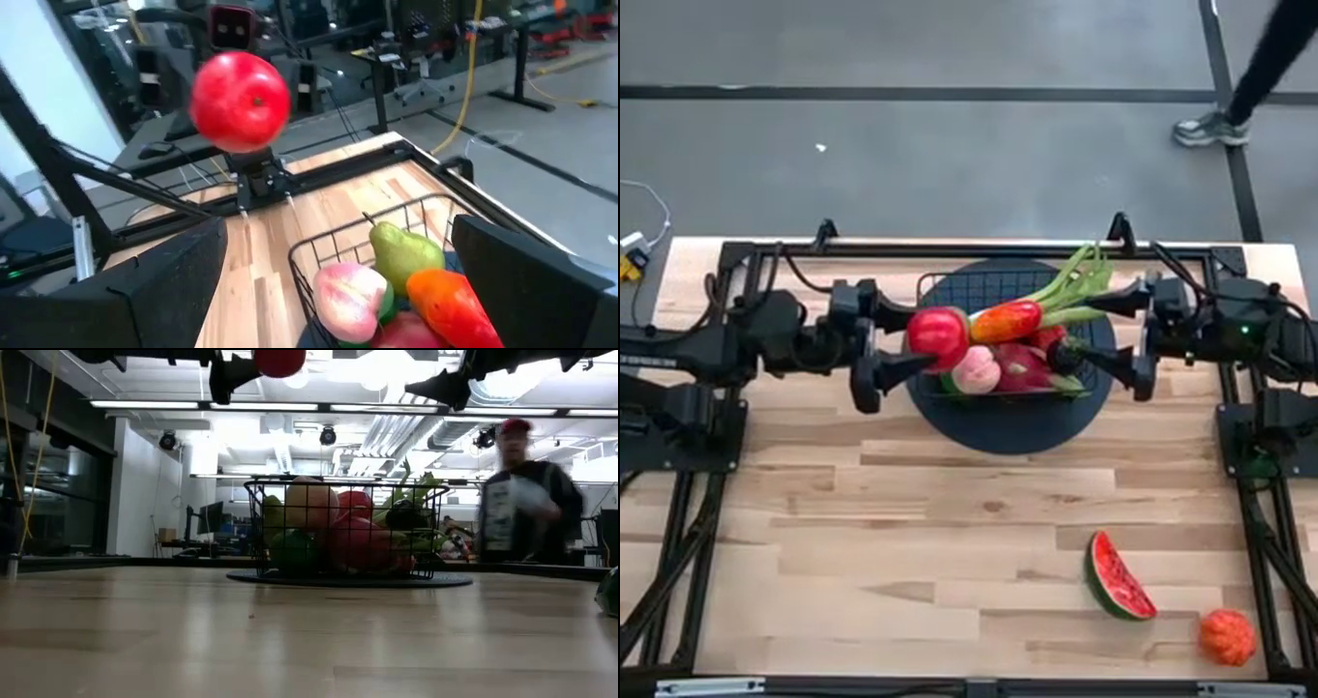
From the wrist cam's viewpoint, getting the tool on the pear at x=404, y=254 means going down.
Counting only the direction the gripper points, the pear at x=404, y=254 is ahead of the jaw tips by 0.201 meters.
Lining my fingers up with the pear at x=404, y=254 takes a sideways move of 0.090 meters to the right.
